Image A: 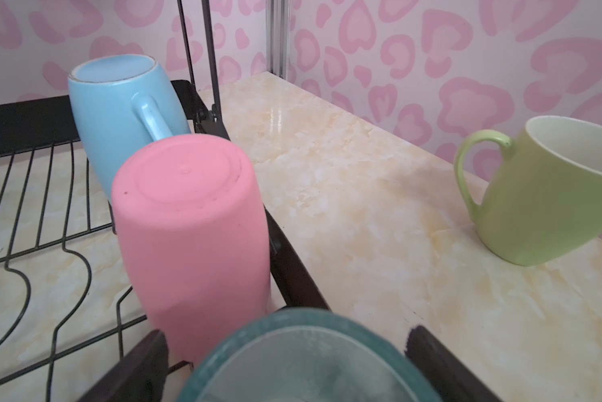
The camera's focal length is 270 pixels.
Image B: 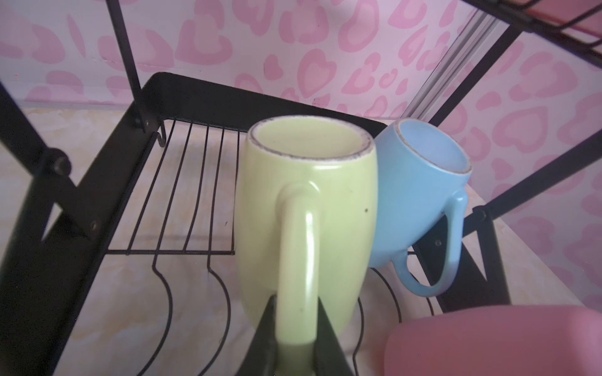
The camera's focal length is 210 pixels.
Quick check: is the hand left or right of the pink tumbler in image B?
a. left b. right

a

